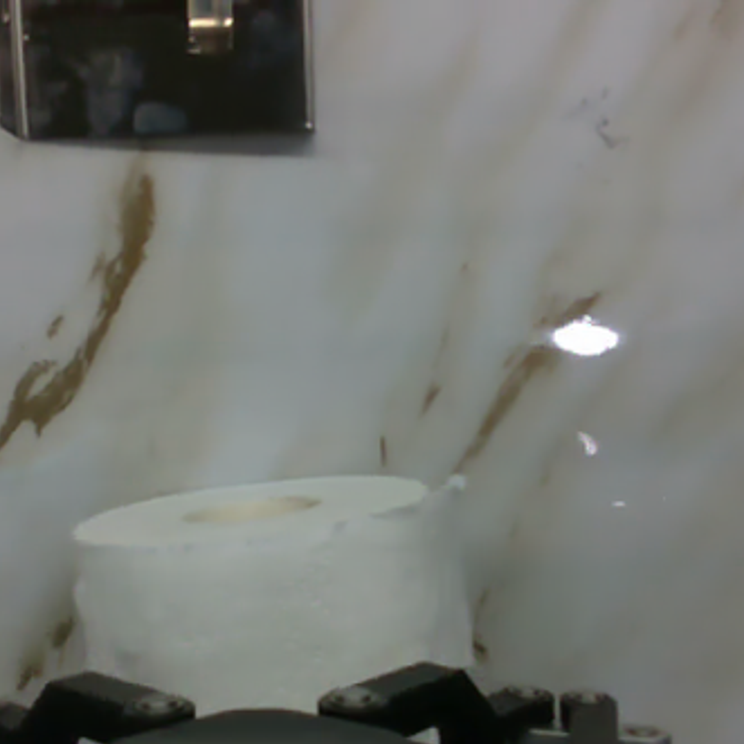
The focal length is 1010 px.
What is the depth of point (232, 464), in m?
0.344
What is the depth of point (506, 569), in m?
0.352
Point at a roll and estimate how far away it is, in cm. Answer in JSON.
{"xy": [264, 592], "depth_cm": 24.5}
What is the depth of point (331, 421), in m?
0.346
